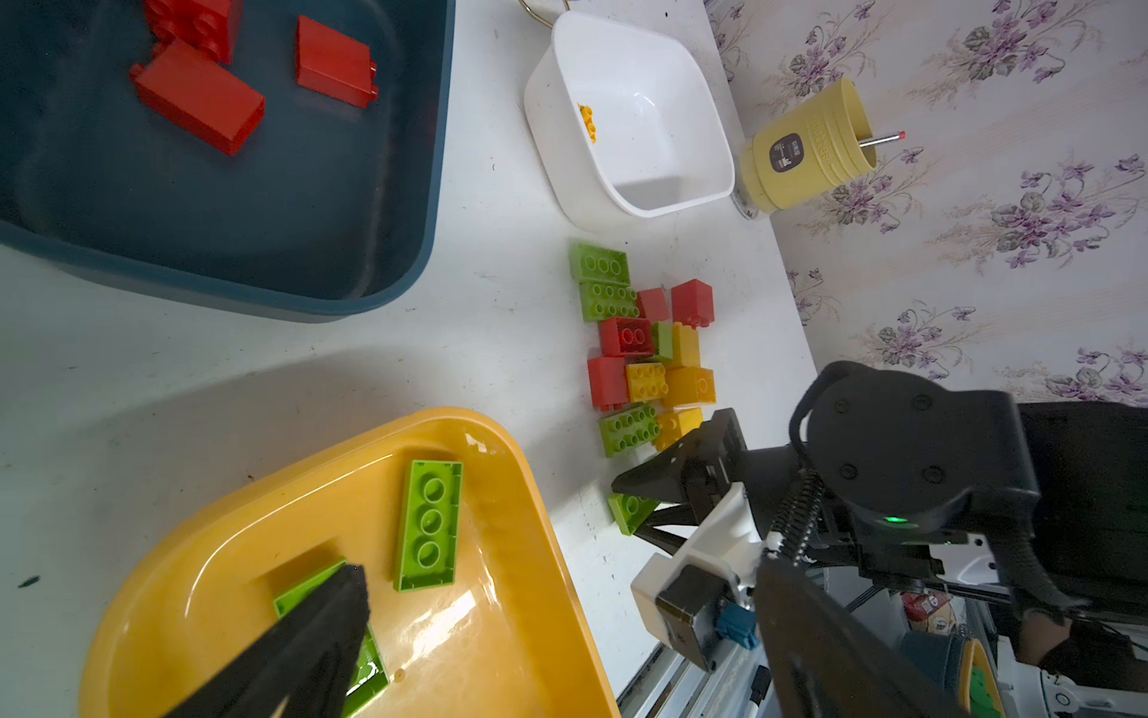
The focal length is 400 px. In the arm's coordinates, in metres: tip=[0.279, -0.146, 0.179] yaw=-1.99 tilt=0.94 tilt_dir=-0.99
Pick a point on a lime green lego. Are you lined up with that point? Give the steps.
Lime green lego: at (428, 532)
Going straight down, the gripper lands at: (381, 527)
Gap right in the image ≈ 0.024 m
Gap up in the image ≈ -0.004 m
Image right, in the arm's axes = (cos(yaw), sin(yaw)) = (cos(-1.99), sin(-1.99)) = (-0.407, -0.913)
Image up, in the arm's axes = (-sin(yaw), cos(yaw)) = (0.913, -0.407)
Move = gap right · image right + gap up · image up = 0.024 · (-0.407, -0.913) + (-0.004) · (0.913, -0.407) = (-0.013, -0.020) m
New position = tip + move = (0.279, -0.146) + (-0.013, -0.020) = (0.266, -0.166) m
Length of the move = √((-0.013)² + (-0.020)²) = 0.024 m
Lined up (within 0.02 m)? 0.024 ≥ 0.02, so no
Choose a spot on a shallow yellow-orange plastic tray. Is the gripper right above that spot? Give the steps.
Shallow yellow-orange plastic tray: at (484, 644)
Going straight down, the gripper lands at: (381, 527)
Gap right in the image ≈ 0.069 m
Gap up in the image ≈ -0.068 m
Image right, in the arm's axes = (cos(yaw), sin(yaw)) = (cos(-1.99), sin(-1.99)) = (-0.407, -0.913)
Image up, in the arm's axes = (-sin(yaw), cos(yaw)) = (0.913, -0.407)
Move = gap right · image right + gap up · image up = 0.069 · (-0.407, -0.913) + (-0.068) · (0.913, -0.407) = (-0.090, -0.035) m
New position = tip + move = (0.279, -0.146) + (-0.090, -0.035) = (0.189, -0.181) m
Length of the move = √((-0.090)² + (-0.035)²) = 0.097 m
Lined up (within 0.02 m)? 0.097 ≥ 0.02, so no
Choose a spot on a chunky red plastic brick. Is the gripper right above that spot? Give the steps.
Chunky red plastic brick: at (336, 68)
Going straight down, the gripper lands at: (381, 527)
Gap right in the image ≈ -0.057 m
Gap up in the image ≈ 0.244 m
Image right, in the arm's axes = (cos(yaw), sin(yaw)) = (cos(-1.99), sin(-1.99)) = (-0.407, -0.913)
Image up, in the arm's axes = (-sin(yaw), cos(yaw)) = (0.913, -0.407)
Move = gap right · image right + gap up · image up = -0.057 · (-0.407, -0.913) + 0.244 · (0.913, -0.407) = (0.246, -0.047) m
New position = tip + move = (0.279, -0.146) + (0.246, -0.047) = (0.525, -0.193) m
Length of the move = √(0.246² + (-0.047)²) = 0.250 m
Lined up (within 0.02 m)? 0.250 ≥ 0.02, so no
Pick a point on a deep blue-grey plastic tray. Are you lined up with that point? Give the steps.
Deep blue-grey plastic tray: at (292, 230)
Going straight down, the gripper lands at: (381, 527)
Gap right in the image ≈ -0.064 m
Gap up in the image ≈ 0.148 m
Image right, in the arm's axes = (cos(yaw), sin(yaw)) = (cos(-1.99), sin(-1.99)) = (-0.407, -0.913)
Image up, in the arm's axes = (-sin(yaw), cos(yaw)) = (0.913, -0.407)
Move = gap right · image right + gap up · image up = -0.064 · (-0.407, -0.913) + 0.148 · (0.913, -0.407) = (0.161, -0.002) m
New position = tip + move = (0.279, -0.146) + (0.161, -0.002) = (0.440, -0.148) m
Length of the move = √(0.161² + (-0.002)²) = 0.161 m
Lined up (within 0.02 m)? 0.161 ≥ 0.02, so no
